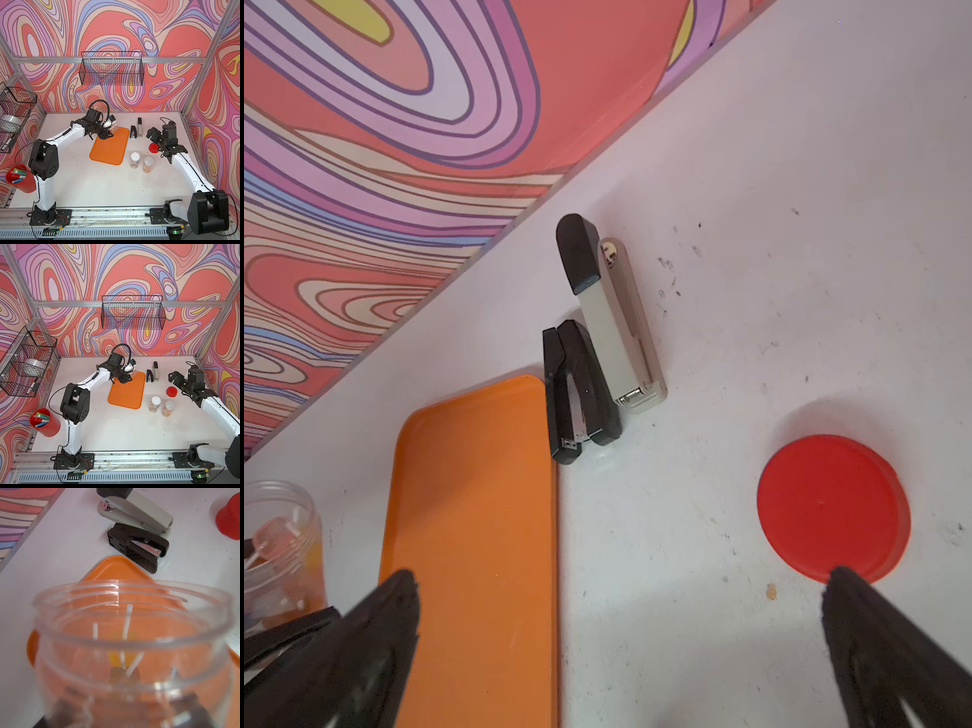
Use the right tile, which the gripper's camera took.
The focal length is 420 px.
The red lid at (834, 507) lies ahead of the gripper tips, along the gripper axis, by 9.6 cm.
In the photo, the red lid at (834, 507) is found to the right of the gripper.
